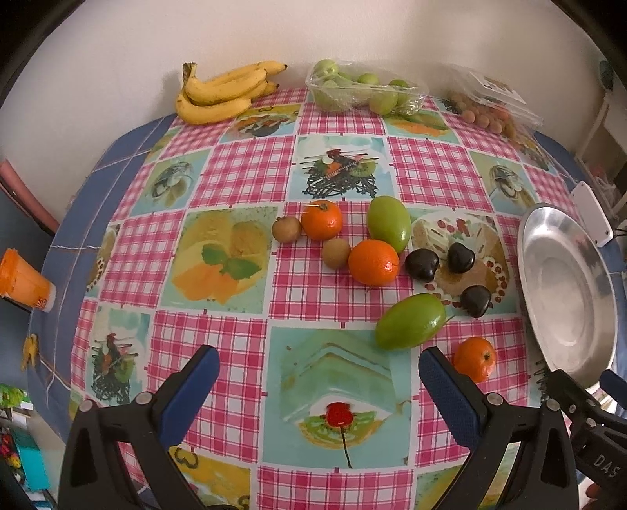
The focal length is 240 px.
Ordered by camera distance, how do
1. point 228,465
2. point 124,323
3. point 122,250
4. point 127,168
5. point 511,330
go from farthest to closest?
point 127,168 → point 122,250 → point 124,323 → point 511,330 → point 228,465

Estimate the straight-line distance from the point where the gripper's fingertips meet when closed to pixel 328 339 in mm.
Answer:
56

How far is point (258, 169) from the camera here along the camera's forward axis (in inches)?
10.58

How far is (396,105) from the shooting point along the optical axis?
0.28 meters

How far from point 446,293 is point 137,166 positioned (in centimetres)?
51.8

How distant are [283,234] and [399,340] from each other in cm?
12.8

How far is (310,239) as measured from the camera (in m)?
0.22

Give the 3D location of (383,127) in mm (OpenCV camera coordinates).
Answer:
(94, -211, 288)

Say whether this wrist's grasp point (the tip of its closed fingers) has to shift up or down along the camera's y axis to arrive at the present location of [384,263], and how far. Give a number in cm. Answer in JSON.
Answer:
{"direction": "up", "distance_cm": 4.4}

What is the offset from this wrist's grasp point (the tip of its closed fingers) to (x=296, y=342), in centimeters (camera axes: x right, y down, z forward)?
(-1.7, 1.8, 5.4)

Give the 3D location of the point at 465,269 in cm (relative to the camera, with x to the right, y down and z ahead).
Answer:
(13.1, -0.6, 18.4)

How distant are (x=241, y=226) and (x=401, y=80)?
0.37m

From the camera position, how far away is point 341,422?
0.16 meters

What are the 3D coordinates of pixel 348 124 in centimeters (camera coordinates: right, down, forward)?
(4.4, -21.6, 29.3)

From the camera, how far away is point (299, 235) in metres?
0.21

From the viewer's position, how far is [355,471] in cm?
13.7

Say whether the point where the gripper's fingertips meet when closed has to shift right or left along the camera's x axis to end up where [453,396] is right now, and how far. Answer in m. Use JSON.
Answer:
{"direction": "right", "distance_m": 0.052}

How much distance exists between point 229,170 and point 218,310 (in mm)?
184

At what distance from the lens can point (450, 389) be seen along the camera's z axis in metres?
0.07

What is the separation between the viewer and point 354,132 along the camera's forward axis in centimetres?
28.4

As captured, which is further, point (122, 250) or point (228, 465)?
point (122, 250)

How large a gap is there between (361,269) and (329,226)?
48 millimetres

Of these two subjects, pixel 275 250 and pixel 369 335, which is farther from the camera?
pixel 275 250

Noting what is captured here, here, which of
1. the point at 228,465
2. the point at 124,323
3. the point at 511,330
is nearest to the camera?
the point at 228,465

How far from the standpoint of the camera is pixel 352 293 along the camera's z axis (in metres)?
0.20

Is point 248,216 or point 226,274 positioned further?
point 248,216

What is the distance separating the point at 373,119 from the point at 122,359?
1.478 ft
